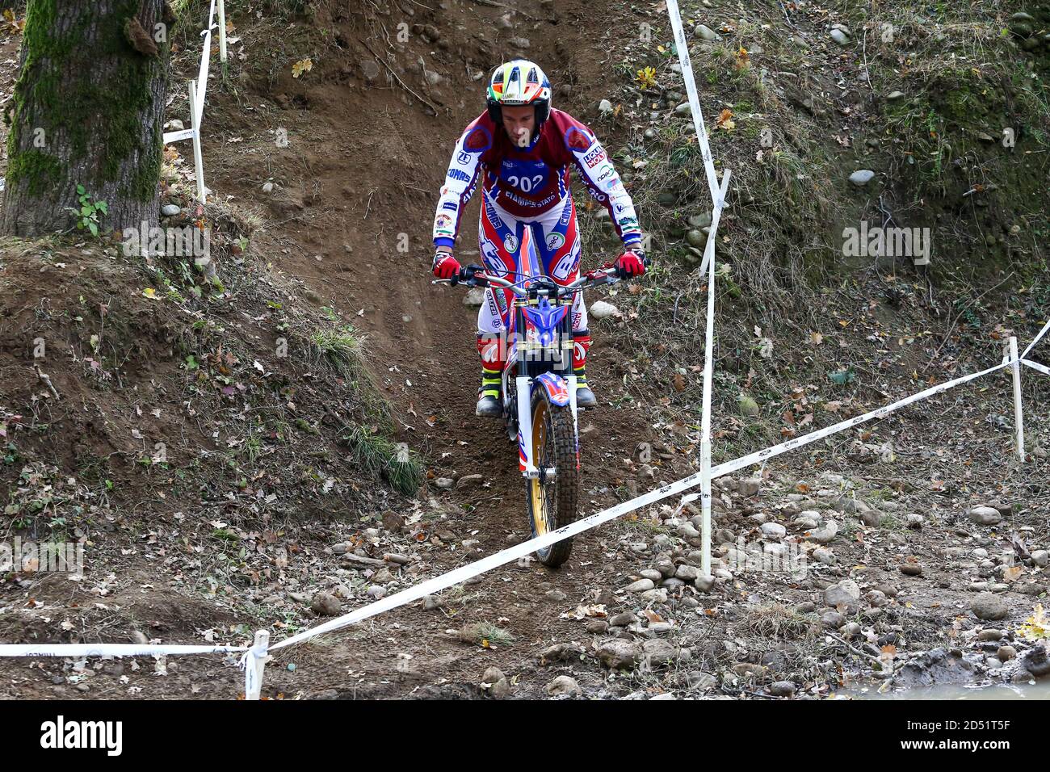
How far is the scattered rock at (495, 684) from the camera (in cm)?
888.3
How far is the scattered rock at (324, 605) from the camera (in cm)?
1036.7
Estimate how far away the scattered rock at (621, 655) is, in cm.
928.1
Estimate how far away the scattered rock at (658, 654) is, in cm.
935.2
